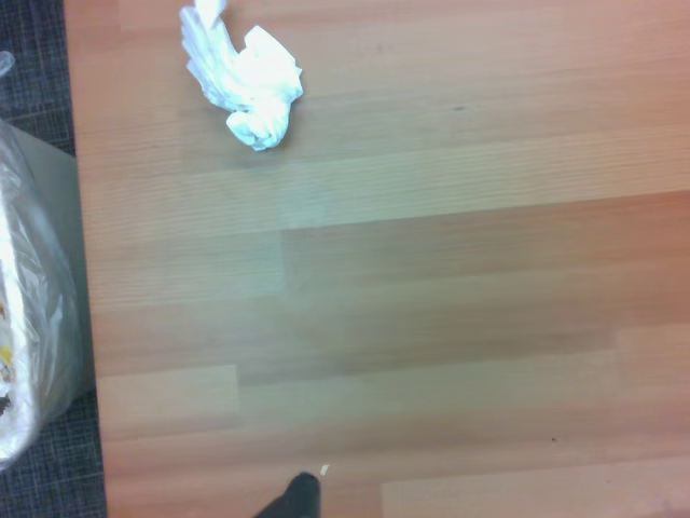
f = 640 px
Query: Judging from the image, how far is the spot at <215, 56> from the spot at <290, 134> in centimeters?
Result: ~6.8 cm
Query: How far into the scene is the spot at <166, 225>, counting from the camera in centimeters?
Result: ~43.7 cm
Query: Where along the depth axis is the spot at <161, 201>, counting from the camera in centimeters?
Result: ~43.7 cm
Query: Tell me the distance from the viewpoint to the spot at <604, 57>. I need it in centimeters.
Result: ~43.5 cm
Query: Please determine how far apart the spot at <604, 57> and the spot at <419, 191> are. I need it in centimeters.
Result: ~15.1 cm
